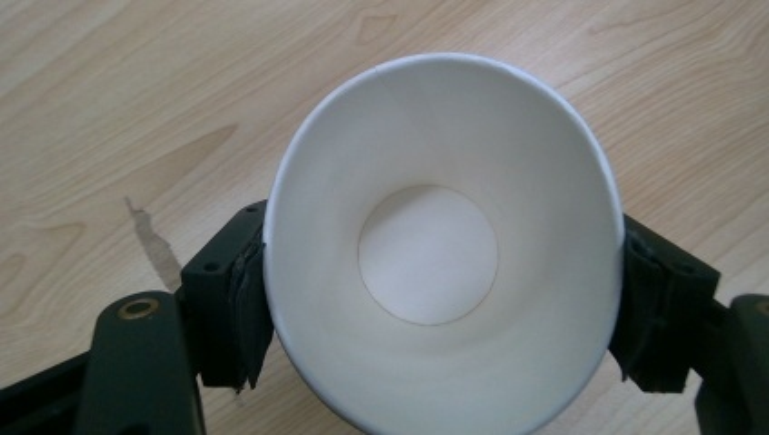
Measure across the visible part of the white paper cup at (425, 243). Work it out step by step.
Physical size ≈ 7.2 cm
Edge pixels: (267, 243), (621, 243)
Apparent size = 621 − 267 = 354 px
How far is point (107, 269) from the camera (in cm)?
15.3
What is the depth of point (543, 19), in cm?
17.6
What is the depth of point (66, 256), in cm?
15.3
